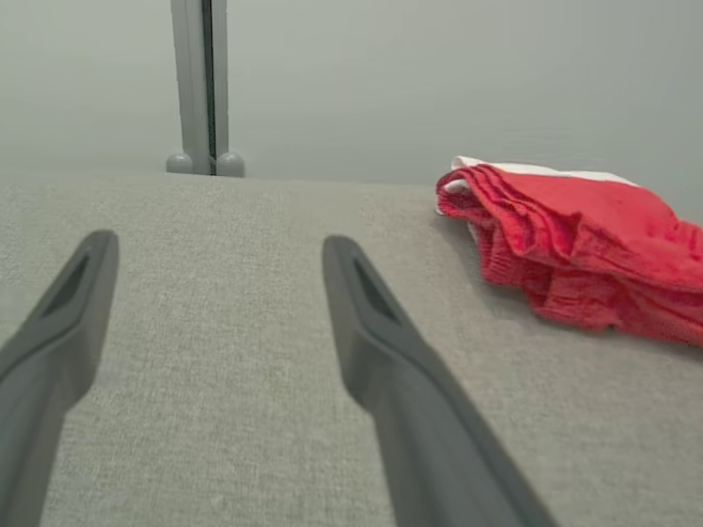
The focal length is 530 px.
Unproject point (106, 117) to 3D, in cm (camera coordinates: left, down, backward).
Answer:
(32.0, -19.2, -62.4)

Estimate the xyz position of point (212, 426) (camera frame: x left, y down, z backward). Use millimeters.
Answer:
(56, 66, -209)

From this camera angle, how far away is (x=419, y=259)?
1.055 ft

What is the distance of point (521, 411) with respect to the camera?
0.794ft

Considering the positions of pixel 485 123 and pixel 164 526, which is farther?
pixel 485 123

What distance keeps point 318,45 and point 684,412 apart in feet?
1.618

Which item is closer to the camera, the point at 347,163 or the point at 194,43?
the point at 194,43

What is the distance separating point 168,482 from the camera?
18.7cm

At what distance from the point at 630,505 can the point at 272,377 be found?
0.138 meters

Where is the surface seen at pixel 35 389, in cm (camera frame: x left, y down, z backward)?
(4.2, 1.8, -6.4)

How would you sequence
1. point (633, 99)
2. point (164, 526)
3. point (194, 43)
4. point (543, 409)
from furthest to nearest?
point (633, 99) → point (194, 43) → point (543, 409) → point (164, 526)

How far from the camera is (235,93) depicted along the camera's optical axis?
0.624 metres

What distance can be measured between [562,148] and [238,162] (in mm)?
396

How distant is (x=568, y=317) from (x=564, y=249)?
0.131ft

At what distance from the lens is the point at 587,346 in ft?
0.920

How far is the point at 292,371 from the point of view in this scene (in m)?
0.237

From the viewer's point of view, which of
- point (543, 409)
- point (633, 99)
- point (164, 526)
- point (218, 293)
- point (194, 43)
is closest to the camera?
point (164, 526)

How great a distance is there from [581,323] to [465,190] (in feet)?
0.331

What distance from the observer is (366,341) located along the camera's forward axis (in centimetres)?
8.5

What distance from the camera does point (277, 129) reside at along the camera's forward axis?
0.655 meters

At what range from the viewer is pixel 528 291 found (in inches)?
11.56

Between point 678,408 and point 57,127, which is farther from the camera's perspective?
point 57,127

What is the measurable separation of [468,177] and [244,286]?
0.147 m
